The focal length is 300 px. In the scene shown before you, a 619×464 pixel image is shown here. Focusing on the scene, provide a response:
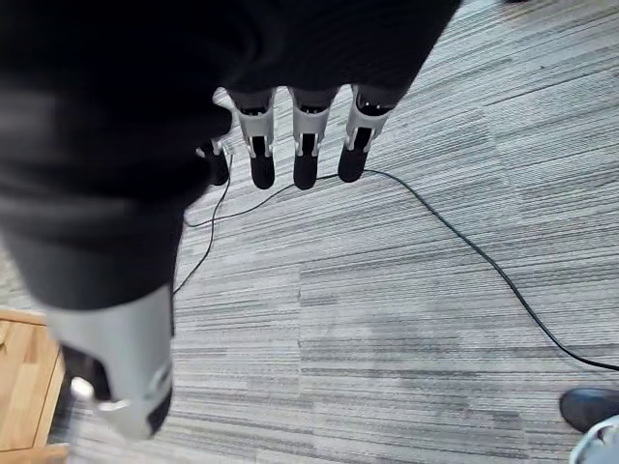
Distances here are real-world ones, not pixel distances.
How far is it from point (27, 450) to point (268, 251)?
0.741 metres

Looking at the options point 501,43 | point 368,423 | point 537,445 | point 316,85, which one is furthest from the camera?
point 501,43

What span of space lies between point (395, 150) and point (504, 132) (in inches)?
7.89

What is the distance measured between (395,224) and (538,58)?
1.377 ft

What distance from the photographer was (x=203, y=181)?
2.51 inches

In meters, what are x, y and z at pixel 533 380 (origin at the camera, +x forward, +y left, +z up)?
(0.445, -0.338, -0.192)

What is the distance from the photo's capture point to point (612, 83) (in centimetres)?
51.5

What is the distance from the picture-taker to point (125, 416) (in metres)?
0.070

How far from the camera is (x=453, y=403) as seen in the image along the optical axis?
1.563ft

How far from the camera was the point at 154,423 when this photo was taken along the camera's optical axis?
0.253 feet

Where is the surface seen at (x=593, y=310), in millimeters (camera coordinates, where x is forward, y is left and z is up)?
(441, -424, -90)

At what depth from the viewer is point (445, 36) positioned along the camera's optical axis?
2.287 ft

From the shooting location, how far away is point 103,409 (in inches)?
2.65

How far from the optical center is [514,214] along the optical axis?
52.2 cm

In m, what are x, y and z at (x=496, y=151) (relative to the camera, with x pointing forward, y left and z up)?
(0.567, -0.361, 0.183)

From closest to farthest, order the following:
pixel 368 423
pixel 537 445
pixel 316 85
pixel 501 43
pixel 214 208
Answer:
pixel 316 85 → pixel 537 445 → pixel 368 423 → pixel 501 43 → pixel 214 208

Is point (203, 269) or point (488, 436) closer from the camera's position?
point (488, 436)

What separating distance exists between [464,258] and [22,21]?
59.3 cm

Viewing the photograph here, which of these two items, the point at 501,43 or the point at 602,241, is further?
the point at 501,43

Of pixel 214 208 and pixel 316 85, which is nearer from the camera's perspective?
pixel 316 85

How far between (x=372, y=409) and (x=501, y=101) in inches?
24.72

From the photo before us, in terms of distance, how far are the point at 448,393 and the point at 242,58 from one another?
0.556m

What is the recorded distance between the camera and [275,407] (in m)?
0.604
